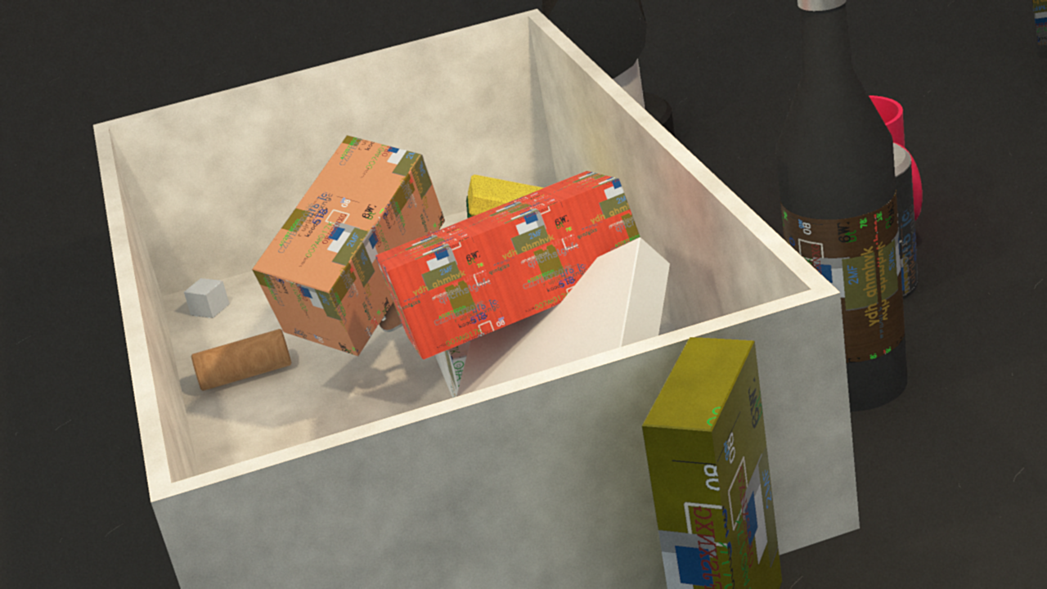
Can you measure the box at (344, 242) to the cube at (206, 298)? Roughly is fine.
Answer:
0.28 meters
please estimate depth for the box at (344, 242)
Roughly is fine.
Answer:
1.14 meters
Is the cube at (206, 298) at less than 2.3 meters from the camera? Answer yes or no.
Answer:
Yes
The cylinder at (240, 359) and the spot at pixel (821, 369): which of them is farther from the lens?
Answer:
The cylinder at (240, 359)
